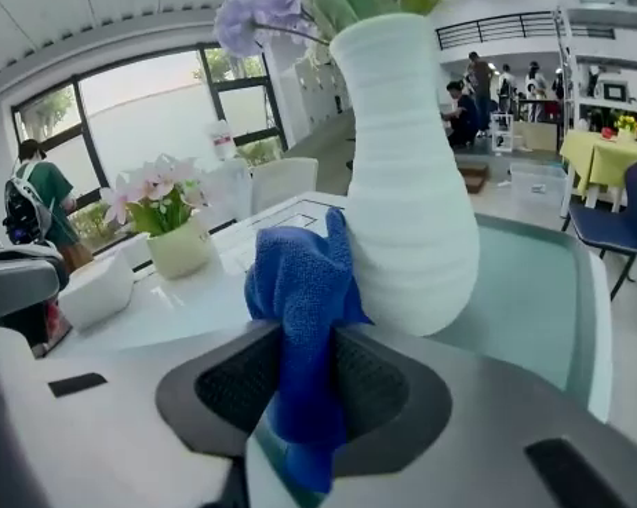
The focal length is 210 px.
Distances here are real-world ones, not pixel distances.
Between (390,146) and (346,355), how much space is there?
103mm

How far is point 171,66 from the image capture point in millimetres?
1675

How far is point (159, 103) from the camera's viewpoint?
1810mm

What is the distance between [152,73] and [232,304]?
3.303 meters

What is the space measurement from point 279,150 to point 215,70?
61.96 inches

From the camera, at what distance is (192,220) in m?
0.324

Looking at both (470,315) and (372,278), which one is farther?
(470,315)

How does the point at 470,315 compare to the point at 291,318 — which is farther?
the point at 470,315

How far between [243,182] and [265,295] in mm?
2477

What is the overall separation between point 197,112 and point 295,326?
3238 millimetres

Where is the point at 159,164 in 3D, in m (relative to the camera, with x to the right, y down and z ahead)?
(-0.250, -0.133, 0.257)

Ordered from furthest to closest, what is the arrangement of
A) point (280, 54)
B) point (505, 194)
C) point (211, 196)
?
point (280, 54)
point (505, 194)
point (211, 196)

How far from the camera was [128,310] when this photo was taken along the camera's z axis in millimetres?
269

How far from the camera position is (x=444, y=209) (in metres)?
0.102

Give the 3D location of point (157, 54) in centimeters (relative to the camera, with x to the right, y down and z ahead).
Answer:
(-204.1, -243.8, 146.9)

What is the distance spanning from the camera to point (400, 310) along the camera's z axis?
0.126 meters

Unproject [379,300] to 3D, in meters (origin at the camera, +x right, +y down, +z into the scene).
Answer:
(0.039, 0.031, 0.132)

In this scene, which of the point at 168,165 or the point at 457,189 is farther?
the point at 168,165

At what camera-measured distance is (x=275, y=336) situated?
9.0 centimetres

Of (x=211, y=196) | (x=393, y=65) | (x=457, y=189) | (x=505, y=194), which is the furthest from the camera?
(x=505, y=194)

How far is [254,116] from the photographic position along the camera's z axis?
2.665 m

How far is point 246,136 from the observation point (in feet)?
8.923

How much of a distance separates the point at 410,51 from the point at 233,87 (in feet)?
11.126
